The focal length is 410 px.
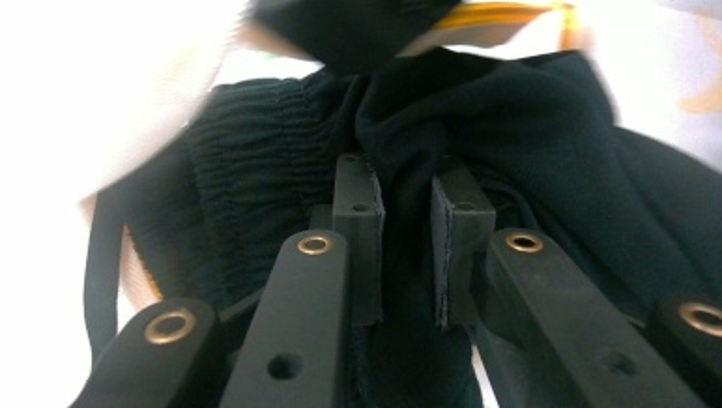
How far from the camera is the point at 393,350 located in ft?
0.313

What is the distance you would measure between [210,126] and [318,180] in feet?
0.115

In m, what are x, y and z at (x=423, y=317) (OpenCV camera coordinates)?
(0.014, 0.026, 0.093)

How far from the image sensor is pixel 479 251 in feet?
0.267

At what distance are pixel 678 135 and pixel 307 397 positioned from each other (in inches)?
9.21

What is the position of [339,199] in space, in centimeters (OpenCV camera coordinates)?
(-0.5, -0.1, 8.7)

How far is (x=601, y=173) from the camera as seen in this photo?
0.331ft

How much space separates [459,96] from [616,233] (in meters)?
0.052

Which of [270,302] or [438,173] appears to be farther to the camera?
[438,173]

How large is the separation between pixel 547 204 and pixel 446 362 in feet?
0.152

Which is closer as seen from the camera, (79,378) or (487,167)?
(487,167)

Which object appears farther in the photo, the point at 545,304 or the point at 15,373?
the point at 15,373

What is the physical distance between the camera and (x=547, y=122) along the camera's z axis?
0.100 m

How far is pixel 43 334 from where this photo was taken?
16.8 cm

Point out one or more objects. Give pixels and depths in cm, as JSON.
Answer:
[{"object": "black garment", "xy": [535, 160], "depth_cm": 10.1}]

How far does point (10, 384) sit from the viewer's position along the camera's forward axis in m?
0.157

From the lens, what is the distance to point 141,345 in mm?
58

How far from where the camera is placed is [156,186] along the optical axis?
0.125 m
